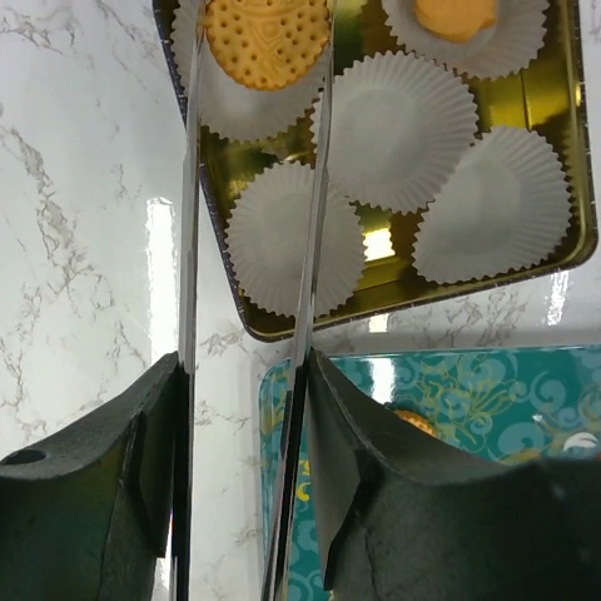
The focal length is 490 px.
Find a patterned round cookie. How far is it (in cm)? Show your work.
Location: (267, 43)
Edge pixels: (210, 45), (324, 45)
Apparent size = 324 − 210 = 114 px
Physical size ≈ 4.3 cm
Depth = focal length × physical size / apparent size = 490 × 4.3 / 114 = 18.5 cm
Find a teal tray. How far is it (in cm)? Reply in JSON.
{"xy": [508, 406], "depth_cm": 30.1}
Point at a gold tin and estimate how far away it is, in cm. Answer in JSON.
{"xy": [542, 99], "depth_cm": 22.5}
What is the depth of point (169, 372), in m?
0.124
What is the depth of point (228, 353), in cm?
29.8
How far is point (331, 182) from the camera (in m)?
0.239
